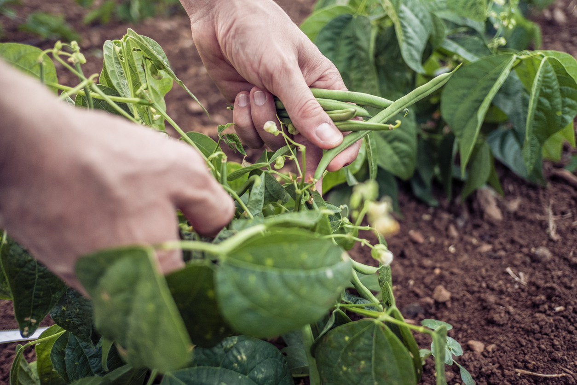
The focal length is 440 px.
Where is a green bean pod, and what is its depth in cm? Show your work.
Pixel: (384, 118)
Opposite edges: (314, 177), (459, 65)
Apparent size = sqrt((459 - 314)**2 + (177 - 65)**2) = 183 px
Real size ~ 14.5 cm
Depth = focal length * real size / apparent size = 440 * 14.5 / 183 = 34.9 cm
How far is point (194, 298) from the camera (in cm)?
24.2
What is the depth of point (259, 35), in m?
0.378
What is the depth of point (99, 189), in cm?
21.0
